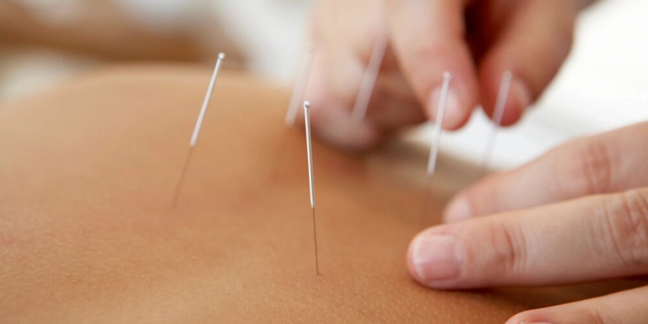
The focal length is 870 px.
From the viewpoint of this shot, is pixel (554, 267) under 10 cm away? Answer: no
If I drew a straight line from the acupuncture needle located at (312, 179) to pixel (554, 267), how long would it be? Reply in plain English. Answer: Roughly 7.1 cm in a straight line.
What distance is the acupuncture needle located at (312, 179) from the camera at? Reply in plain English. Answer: Approximately 23.5 cm.
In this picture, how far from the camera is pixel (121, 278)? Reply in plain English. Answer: Depth: 22.2 cm.
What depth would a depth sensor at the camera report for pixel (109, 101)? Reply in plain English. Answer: Roughly 32.2 cm from the viewpoint.
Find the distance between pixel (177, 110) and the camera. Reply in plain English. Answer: 32.7 cm, roughly.
